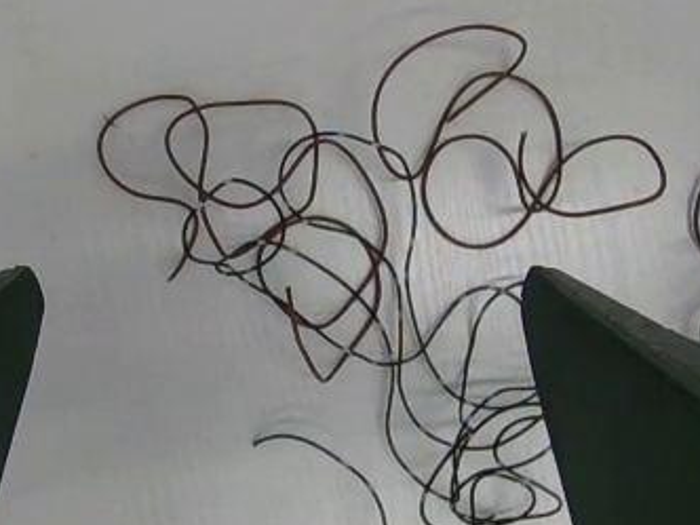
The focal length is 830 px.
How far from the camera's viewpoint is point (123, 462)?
32.3 cm

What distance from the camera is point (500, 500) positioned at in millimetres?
339

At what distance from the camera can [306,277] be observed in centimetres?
32.8

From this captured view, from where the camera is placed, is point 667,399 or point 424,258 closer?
point 667,399

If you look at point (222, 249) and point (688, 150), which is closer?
point (222, 249)

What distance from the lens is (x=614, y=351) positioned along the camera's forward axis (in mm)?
114

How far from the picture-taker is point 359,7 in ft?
1.07

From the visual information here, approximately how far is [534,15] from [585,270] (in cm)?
10.5

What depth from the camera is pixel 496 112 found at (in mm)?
334

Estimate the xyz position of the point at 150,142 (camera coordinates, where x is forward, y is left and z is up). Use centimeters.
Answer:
(32.0, 7.9, 4.7)

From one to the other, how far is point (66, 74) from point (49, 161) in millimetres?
35

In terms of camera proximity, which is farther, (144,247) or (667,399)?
(144,247)

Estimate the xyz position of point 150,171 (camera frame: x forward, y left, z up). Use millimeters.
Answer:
(320, 79, 36)

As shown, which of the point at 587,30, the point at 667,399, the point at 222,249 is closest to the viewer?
the point at 667,399

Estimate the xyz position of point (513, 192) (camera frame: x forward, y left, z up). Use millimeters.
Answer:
(335, -65, 28)

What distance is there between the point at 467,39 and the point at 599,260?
103 millimetres

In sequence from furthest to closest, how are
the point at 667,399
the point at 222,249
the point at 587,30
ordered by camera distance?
the point at 587,30, the point at 222,249, the point at 667,399

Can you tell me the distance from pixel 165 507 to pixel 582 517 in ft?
0.76

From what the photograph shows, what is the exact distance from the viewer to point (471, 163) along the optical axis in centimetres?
33.3

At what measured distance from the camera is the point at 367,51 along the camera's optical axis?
327 mm

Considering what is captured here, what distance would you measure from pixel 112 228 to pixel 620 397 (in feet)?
0.81

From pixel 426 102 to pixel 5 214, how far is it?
0.567ft

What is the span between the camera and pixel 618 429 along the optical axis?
113 mm
